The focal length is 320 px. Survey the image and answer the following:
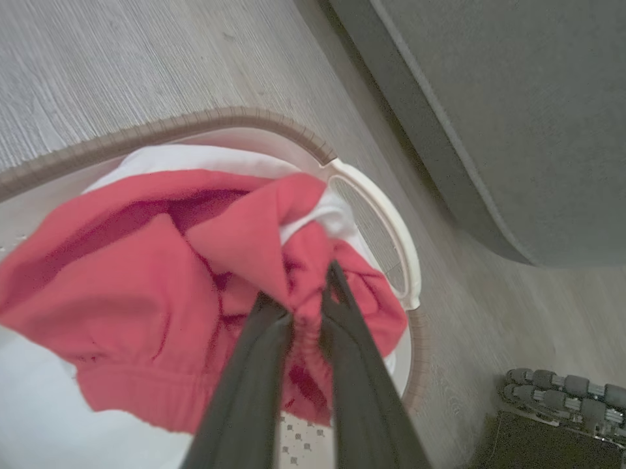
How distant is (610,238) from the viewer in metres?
0.27

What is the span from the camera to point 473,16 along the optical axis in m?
0.24

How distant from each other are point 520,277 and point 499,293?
0.06 m

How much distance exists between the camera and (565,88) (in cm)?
22.4

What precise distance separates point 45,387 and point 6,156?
0.20m

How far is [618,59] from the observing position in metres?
0.20

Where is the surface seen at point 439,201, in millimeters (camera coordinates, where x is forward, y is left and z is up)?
(464, -184, 48)

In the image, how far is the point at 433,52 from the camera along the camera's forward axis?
0.28m

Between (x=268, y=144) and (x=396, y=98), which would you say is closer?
(x=268, y=144)

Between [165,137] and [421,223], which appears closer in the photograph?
[165,137]

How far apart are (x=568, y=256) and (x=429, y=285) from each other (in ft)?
0.54

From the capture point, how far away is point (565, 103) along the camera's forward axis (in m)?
0.23

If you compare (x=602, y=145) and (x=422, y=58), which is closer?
(x=602, y=145)

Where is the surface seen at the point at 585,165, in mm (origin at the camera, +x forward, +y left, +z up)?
(242, -214, 54)

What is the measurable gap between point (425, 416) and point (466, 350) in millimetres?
108

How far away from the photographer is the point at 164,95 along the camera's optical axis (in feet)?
1.09

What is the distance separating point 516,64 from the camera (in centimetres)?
23.9
